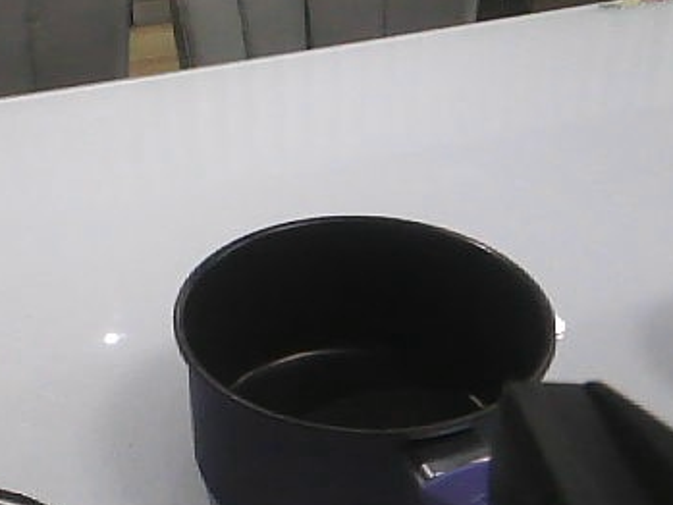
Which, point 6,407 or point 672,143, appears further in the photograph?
point 672,143

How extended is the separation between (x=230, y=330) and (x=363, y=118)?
0.382 meters

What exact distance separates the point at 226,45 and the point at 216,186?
618mm

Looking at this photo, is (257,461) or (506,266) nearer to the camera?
(257,461)

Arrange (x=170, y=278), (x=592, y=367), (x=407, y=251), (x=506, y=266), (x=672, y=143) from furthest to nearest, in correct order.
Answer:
(x=672, y=143)
(x=170, y=278)
(x=592, y=367)
(x=407, y=251)
(x=506, y=266)

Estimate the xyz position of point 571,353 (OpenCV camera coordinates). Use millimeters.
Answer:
(130, 56, 550)

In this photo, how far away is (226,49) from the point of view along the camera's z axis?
51.07 inches

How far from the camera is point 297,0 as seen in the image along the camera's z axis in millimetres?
1382

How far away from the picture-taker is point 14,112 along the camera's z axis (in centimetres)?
84.4

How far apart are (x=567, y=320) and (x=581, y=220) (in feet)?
0.424

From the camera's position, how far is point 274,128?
81.9cm

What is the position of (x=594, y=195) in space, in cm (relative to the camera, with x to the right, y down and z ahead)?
(18.7, -4.2, 71.9)

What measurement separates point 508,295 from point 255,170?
0.333 m

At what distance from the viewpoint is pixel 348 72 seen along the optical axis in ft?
3.035

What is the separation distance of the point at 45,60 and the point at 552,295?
34.35 inches

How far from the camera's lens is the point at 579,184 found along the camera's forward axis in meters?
0.734

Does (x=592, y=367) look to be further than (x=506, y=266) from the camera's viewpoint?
Yes

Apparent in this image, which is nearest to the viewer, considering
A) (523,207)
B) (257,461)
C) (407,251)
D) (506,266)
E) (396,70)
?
(257,461)

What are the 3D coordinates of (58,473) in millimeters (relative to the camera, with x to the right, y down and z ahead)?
(-137, 109, 464)

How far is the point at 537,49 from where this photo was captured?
974mm

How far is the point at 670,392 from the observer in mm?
524

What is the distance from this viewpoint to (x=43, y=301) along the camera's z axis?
1.933 ft

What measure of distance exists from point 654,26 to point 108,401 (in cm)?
76.4
